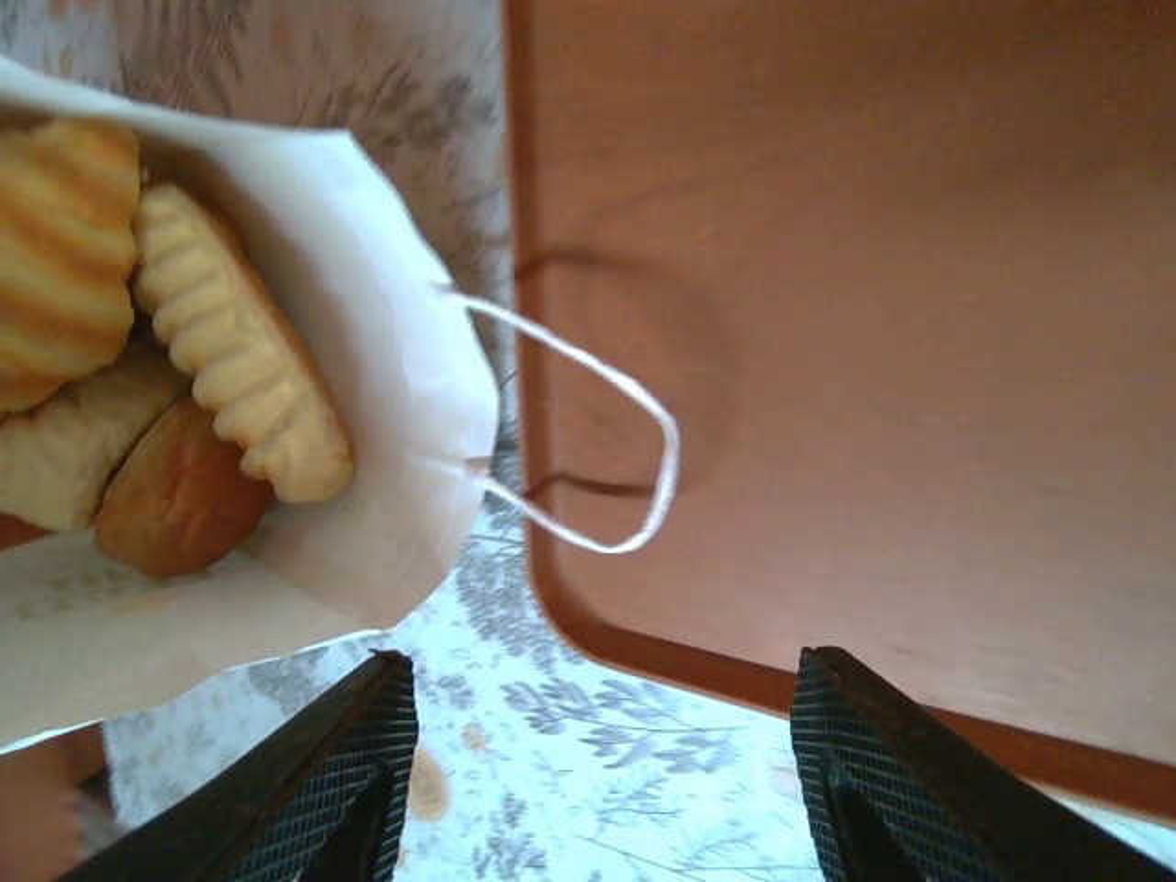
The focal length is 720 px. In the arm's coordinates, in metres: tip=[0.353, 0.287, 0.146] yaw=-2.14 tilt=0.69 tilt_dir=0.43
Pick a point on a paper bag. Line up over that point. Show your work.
Paper bag: pixel (430, 414)
Spot straight below the gripper: (864, 511)
Gap right in the image: about -0.172 m
Gap up in the image: about 0.023 m
Image right, in the arm's axes = (cos(yaw), sin(yaw)) = (cos(-2.14), sin(-2.14)) = (-0.539, -0.842)
Image up, in the arm's axes = (-sin(yaw), cos(yaw)) = (0.842, -0.539)
Move = gap right * image right + gap up * image up = -0.172 * (-0.539, -0.842) + 0.023 * (0.842, -0.539) = (0.112, 0.132) m
Target = tip + move = (0.353, 0.287) + (0.112, 0.132) = (0.465, 0.419) m
Distance to move = sqrt(0.112^2 + 0.132^2) = 0.173 m
Lined up already (within 0.02 m)? 0.173 >= 0.02, so no
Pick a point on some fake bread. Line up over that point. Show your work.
Fake bread: pixel (197, 285)
Spot straight below the gripper: (864, 511)
Gap right in the image: about -0.218 m
Gap up in the image: about 0.074 m
Image right, in the arm's axes = (cos(yaw), sin(yaw)) = (cos(-2.14), sin(-2.14)) = (-0.539, -0.842)
Image up, in the arm's axes = (-sin(yaw), cos(yaw)) = (0.842, -0.539)
Move = gap right * image right + gap up * image up = -0.218 * (-0.539, -0.842) + 0.074 * (0.842, -0.539) = (0.180, 0.144) m
Target = tip + move = (0.353, 0.287) + (0.180, 0.144) = (0.533, 0.431) m
Distance to move = sqrt(0.180^2 + 0.144^2) = 0.231 m
Lined up already (within 0.02 m)? 0.231 >= 0.02, so no
